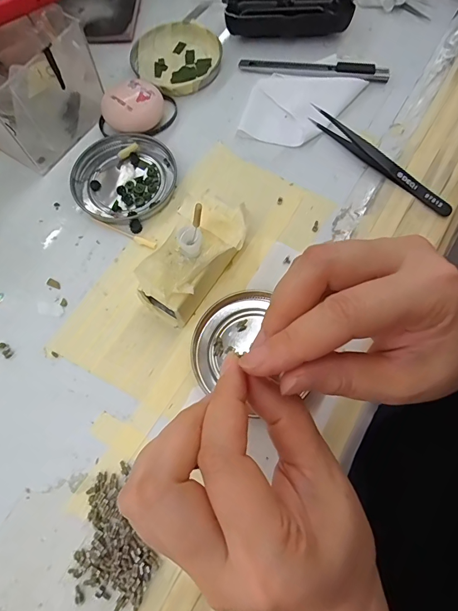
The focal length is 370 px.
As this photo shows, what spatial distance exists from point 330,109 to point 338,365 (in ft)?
0.780

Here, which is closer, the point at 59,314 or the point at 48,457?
the point at 48,457

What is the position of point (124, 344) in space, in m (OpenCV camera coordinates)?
(-0.069, 0.026, 0.247)

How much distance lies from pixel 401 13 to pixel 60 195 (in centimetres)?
34.7

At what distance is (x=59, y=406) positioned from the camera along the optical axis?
0.771 ft

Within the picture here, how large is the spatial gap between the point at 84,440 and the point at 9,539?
0.065 metres

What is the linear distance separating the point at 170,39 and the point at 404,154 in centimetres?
23.4

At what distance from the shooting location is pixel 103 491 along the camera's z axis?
0.214 meters

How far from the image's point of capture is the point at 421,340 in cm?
15.6

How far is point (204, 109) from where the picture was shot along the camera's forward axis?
31.5 centimetres

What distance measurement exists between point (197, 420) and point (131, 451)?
101 mm

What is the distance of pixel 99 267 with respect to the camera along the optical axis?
0.873 ft

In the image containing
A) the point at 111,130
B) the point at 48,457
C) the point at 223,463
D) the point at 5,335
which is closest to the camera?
the point at 223,463

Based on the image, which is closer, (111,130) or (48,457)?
(48,457)

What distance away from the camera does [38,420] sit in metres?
0.233

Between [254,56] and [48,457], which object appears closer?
[48,457]

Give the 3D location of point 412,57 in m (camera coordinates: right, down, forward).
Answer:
(0.161, -0.217, 0.326)

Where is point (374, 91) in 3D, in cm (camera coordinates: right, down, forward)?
(12.2, -18.0, 31.2)

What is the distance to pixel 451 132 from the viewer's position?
287mm

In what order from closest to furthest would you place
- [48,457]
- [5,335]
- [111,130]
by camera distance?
[48,457] → [5,335] → [111,130]

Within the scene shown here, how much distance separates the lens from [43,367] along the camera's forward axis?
0.243 meters

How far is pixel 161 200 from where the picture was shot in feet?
0.929

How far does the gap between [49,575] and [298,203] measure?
0.920 feet
